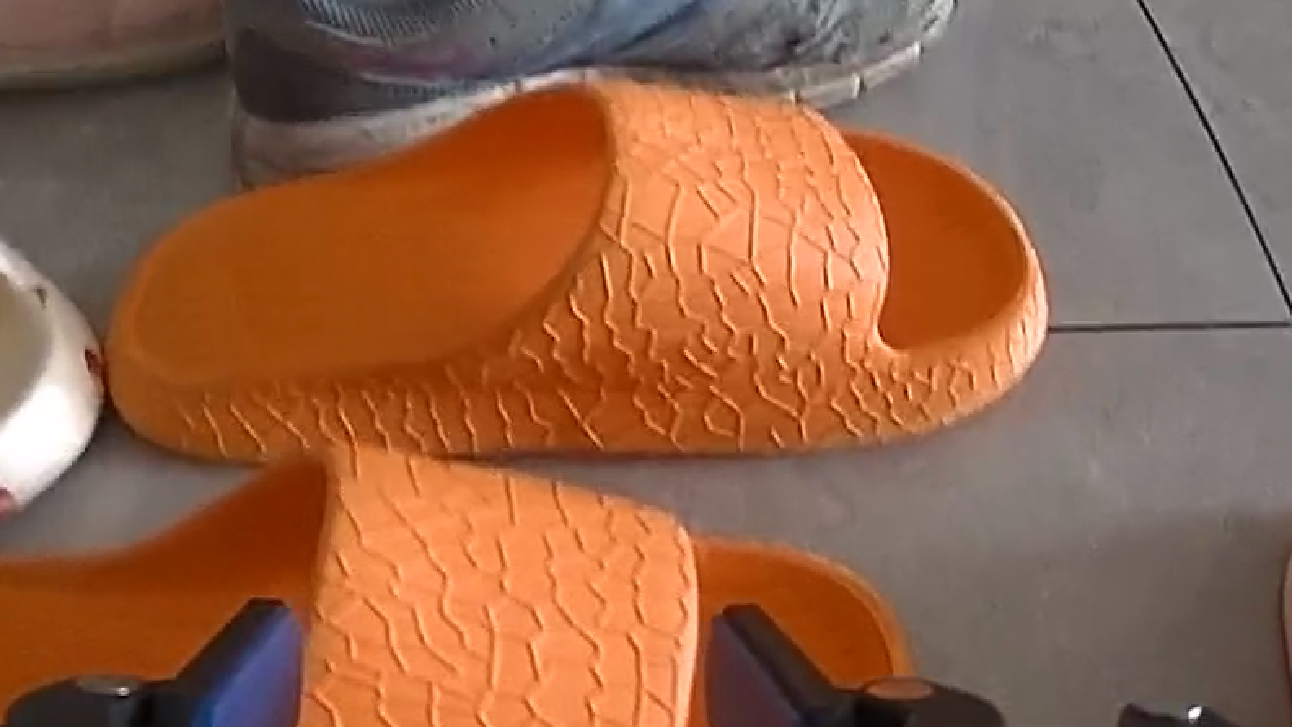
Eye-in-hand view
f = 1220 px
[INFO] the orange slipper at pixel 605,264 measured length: 0.249 m.
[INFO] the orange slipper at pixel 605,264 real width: 0.090 m.
